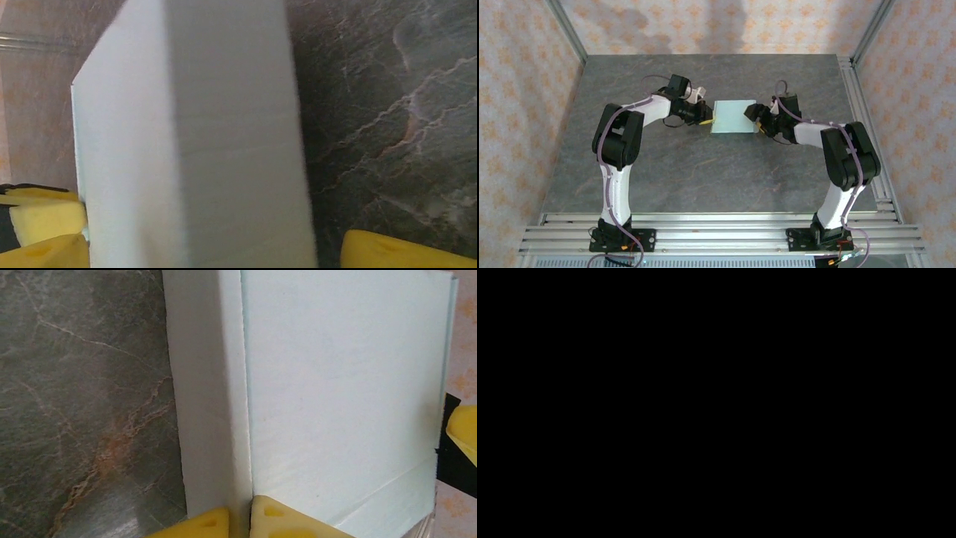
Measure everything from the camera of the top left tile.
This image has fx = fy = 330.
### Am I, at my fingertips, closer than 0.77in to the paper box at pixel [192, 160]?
no

